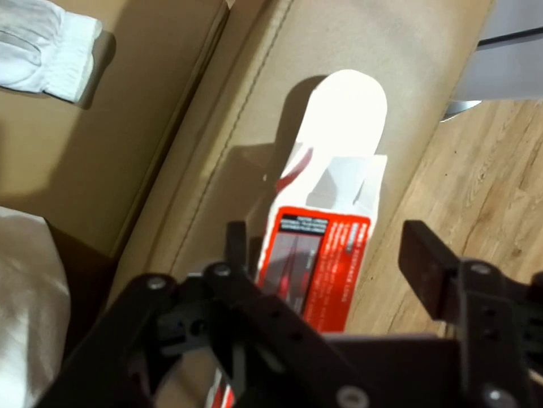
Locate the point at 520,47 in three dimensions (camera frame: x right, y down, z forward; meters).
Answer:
(0.233, -0.147, 0.400)

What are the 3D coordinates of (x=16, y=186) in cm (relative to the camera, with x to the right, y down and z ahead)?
(-23.0, -1.6, 36.4)

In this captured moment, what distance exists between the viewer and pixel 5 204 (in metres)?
0.364

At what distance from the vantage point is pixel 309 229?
15.8 cm

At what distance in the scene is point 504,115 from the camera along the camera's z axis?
1.076m

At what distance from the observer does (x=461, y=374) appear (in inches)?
3.18

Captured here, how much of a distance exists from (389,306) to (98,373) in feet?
3.609

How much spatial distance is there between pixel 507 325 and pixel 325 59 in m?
0.133

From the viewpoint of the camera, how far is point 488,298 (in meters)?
0.104

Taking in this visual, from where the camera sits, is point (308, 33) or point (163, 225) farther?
point (163, 225)

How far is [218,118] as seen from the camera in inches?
7.38

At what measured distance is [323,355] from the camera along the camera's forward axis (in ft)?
0.264

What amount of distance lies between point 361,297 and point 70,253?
0.813 meters

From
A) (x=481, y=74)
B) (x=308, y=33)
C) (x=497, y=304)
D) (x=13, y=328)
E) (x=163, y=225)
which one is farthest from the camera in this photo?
(x=481, y=74)

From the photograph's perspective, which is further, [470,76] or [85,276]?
[470,76]

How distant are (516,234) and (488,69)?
879mm

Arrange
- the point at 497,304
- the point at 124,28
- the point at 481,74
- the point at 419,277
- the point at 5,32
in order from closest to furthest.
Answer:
the point at 497,304 → the point at 419,277 → the point at 5,32 → the point at 124,28 → the point at 481,74

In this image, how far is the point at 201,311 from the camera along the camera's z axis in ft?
0.374

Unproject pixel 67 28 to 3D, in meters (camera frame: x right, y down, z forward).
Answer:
(-0.167, -0.144, 0.332)

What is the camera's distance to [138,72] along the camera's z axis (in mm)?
380

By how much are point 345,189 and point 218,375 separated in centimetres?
10.9

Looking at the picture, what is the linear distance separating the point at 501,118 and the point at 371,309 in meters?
0.586
